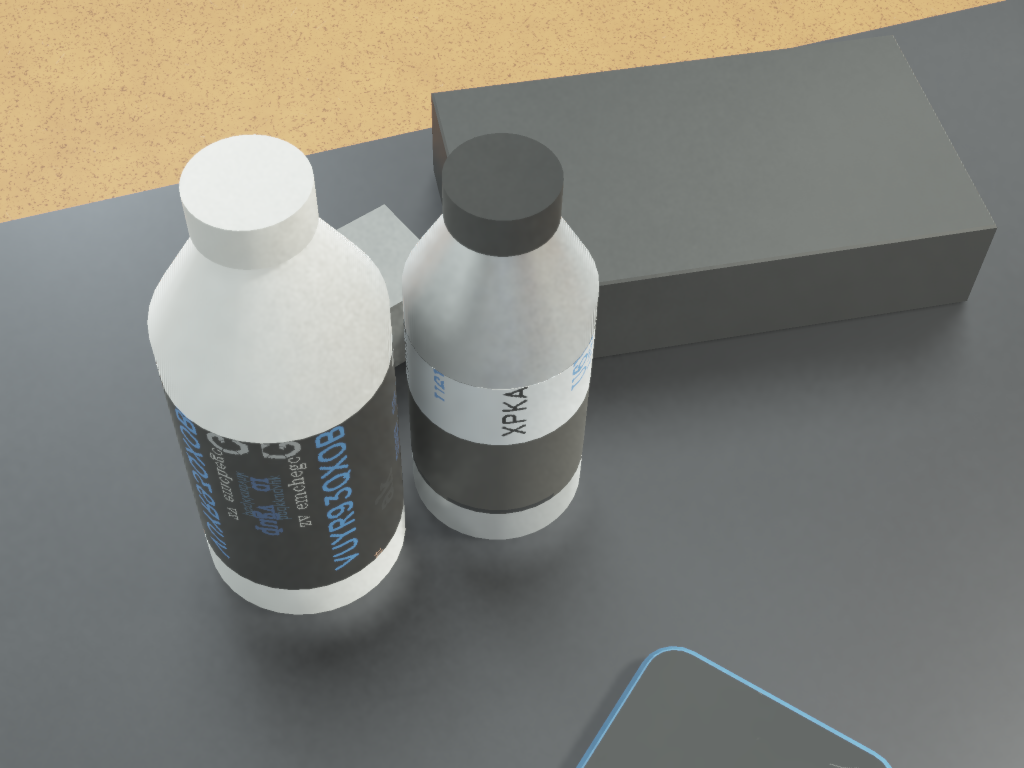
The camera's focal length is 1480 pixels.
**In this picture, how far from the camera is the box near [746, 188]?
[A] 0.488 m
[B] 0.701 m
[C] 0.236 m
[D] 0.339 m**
A

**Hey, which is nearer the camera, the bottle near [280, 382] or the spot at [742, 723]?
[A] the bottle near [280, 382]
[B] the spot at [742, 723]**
A

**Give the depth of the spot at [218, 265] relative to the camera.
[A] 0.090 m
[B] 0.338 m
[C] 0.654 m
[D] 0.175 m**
B

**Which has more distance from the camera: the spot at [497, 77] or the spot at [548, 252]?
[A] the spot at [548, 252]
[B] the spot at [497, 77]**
B

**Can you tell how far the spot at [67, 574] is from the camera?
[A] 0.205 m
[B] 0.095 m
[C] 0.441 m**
C

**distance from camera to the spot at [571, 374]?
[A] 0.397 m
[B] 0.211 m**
A

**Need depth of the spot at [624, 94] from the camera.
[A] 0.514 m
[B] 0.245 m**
A

